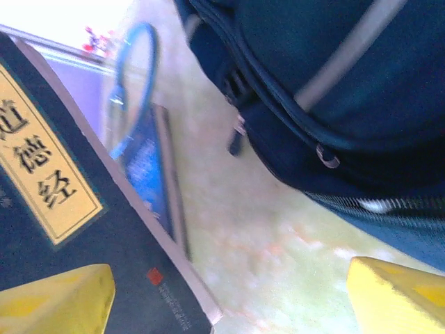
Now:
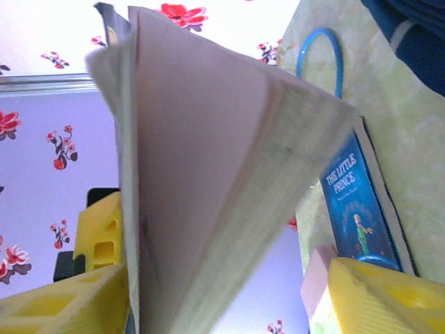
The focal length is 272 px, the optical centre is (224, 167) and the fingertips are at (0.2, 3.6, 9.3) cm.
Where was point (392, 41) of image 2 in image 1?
[186, 32]
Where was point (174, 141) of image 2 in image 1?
out of view
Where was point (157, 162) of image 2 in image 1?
out of view
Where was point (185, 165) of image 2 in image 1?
out of view
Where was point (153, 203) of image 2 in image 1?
out of view
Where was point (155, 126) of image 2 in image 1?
out of view
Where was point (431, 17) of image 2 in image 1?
[212, 14]
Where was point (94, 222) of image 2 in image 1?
out of view
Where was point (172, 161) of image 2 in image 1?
out of view
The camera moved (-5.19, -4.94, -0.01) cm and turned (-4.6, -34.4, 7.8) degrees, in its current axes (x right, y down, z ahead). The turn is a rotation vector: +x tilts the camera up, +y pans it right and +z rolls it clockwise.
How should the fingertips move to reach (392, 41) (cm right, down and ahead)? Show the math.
Same point in image 1: (186, 32)
Lens distortion: small
Corrected for the turn = (186, 32) rotated by (4.6, 34.4, -7.8) degrees = (337, -15)
Parallax in y = -15 − 41 = -56 px
Pixels from centre = -15 − 167 = -182 px
Depth = (focal length × move down − pixels from centre × move ahead) ÷ parallax = (272 × (-4.94) − (-182) × (-0.01)) ÷ (-56) = (-1343.68 − 1.82) ÷ (-56) = -1345.5 ÷ (-56) = 24.0 cm
Right of the camera ≈ 15.1 cm
Down from the camera ≈ -11.3 cm
Offset = (right, down, depth) − fingertips = (15.1, -11.3, 24.0) − (0.2, 3.6, 9.3) = (14.9, -14.9, 14.7) cm
If I closed now, would that point be between the fingertips? no
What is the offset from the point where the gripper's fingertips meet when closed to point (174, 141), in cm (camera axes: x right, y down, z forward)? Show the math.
Same point in image 1: out of view, so can't triangulate
Depth by eye ≈ 7.8 cm
Right of the camera = (x − centre x) × depth ÷ focal length = (174 − 224) × 7.8 ÷ 272 = -1.4 cm
Down from the camera = (y − centre y) × depth ÷ focal length = (141 − 167) × 7.8 ÷ 272 = -0.7 cm
Offset = (right, down, depth) − fingertips = (-1.4, -0.7, 7.8) − (0.2, 3.6, 9.3) = (-1.6, -4.3, -1.5) cm
If I closed now, would that point be between the fingertips? no
